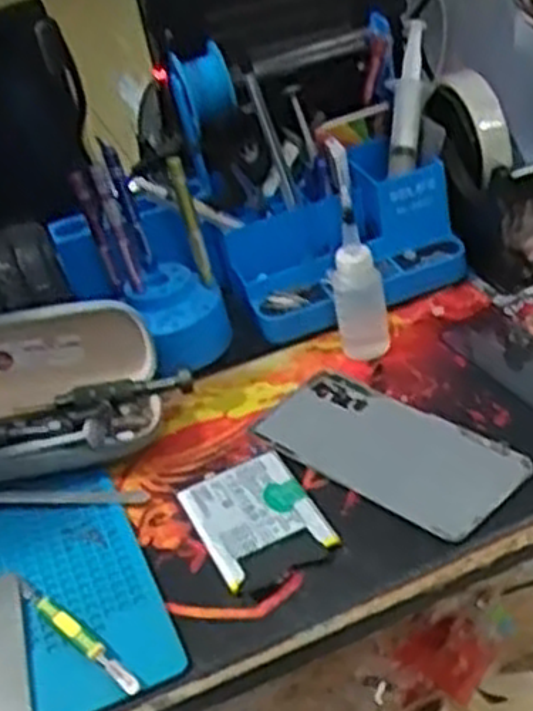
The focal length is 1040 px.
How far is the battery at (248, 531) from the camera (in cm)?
55.9
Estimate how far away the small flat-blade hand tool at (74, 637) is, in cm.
51.2
